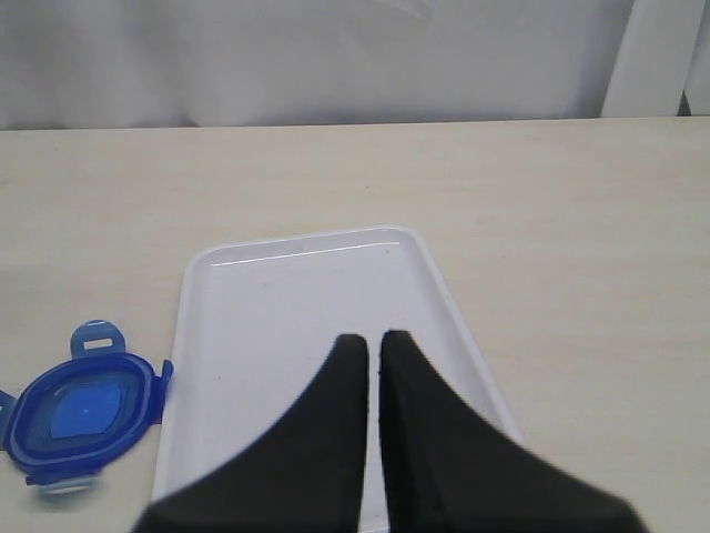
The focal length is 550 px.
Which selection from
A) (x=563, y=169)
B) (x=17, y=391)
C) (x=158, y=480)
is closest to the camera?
(x=158, y=480)

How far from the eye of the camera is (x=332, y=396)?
0.086m

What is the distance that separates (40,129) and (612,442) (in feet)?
2.430

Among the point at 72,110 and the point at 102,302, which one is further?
the point at 72,110

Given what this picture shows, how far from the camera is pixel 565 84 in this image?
0.692 metres

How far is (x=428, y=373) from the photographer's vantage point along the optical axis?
9.5cm

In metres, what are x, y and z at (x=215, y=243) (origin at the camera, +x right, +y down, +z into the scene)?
(-0.123, 0.000, 0.490)

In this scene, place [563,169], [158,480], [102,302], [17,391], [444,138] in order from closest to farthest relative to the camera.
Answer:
[158,480]
[17,391]
[102,302]
[563,169]
[444,138]

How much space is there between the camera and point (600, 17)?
0.641 metres

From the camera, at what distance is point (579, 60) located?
67.2 centimetres

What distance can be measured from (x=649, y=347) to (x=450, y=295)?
135 millimetres

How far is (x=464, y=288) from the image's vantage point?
1.401 feet

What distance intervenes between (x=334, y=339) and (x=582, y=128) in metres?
0.468

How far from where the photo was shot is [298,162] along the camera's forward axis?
0.622 meters

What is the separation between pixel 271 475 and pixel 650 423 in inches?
12.85

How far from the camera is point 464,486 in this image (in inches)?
2.34

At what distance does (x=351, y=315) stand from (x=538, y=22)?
1.498 feet

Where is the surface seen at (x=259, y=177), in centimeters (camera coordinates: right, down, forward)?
(-10.3, -7.2, 59.4)

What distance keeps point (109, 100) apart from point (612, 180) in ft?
1.995

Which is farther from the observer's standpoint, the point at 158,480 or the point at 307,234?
the point at 307,234

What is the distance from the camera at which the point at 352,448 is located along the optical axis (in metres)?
0.071

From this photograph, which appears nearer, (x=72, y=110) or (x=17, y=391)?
(x=17, y=391)

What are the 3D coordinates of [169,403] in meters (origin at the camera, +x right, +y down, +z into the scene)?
(-0.112, 0.097, 0.334)
